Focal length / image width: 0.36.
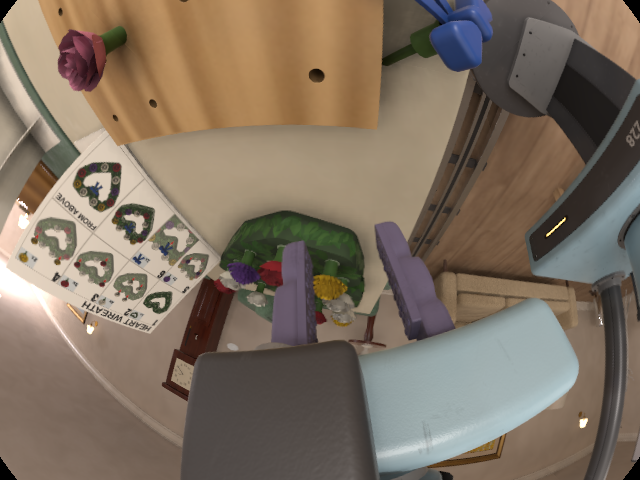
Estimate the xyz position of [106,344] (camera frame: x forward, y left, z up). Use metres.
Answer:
(2.414, 3.531, -1.728)

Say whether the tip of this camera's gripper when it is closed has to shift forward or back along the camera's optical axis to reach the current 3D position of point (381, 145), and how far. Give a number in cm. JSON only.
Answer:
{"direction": "forward", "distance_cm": 7.3}

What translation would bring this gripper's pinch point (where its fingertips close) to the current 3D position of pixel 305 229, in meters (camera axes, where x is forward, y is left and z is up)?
(0.187, 0.014, 0.019)

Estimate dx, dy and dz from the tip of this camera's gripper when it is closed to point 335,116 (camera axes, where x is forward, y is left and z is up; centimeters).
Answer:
(1.7, -1.5, 8.5)

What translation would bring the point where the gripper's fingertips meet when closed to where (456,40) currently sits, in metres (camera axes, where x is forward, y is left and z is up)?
(-0.064, -0.058, 0.082)

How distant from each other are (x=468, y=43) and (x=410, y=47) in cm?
5.8

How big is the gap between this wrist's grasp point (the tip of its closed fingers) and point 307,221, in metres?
0.198

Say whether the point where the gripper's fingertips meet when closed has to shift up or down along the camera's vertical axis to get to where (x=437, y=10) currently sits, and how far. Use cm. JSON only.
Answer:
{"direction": "up", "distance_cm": 11.3}

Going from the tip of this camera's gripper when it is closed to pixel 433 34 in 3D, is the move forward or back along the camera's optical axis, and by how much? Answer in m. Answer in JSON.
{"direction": "back", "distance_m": 0.058}

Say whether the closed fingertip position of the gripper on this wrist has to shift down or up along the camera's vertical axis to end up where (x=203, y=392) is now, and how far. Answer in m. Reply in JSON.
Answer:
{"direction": "down", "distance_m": 0.021}

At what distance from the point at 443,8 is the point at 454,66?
0.044m

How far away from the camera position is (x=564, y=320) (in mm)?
1404

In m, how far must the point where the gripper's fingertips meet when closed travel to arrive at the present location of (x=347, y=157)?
0.132

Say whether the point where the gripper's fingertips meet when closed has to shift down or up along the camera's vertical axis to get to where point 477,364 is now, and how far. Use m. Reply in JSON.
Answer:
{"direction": "down", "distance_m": 0.024}

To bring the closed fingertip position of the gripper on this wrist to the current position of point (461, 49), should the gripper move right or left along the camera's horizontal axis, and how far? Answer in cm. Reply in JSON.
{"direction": "right", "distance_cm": 6.1}

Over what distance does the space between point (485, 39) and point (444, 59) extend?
3.3 cm

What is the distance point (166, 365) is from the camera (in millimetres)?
2300

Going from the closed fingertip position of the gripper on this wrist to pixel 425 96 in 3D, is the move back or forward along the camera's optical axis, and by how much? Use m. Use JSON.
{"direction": "forward", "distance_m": 0.020}

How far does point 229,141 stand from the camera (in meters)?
0.222

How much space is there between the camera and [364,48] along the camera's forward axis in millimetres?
92
